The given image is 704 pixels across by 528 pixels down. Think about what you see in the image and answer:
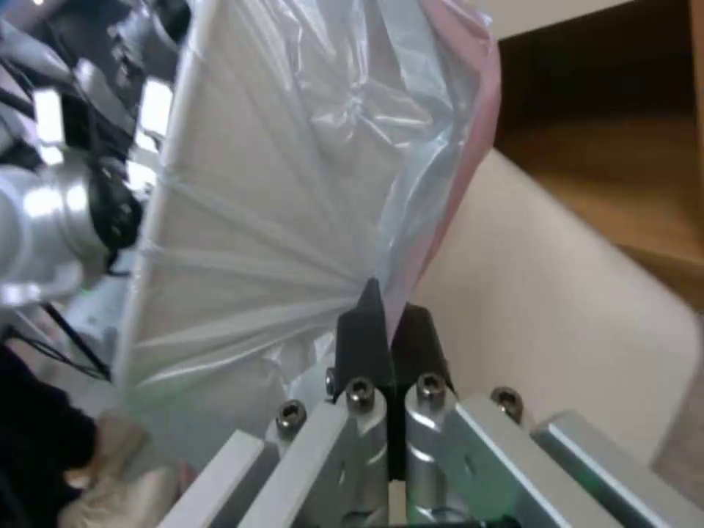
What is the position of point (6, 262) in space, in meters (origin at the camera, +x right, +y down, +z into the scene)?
(-0.302, -0.002, 0.308)

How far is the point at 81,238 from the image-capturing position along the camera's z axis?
327 mm

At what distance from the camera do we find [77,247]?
0.330m

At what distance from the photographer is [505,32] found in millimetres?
367

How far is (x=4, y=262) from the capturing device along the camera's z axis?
0.306 m

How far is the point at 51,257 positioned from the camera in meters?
0.325

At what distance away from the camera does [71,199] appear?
0.318 m

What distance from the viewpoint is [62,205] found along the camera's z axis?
1.039ft

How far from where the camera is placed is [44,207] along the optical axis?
0.314m

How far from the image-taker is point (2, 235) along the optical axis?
0.300 metres
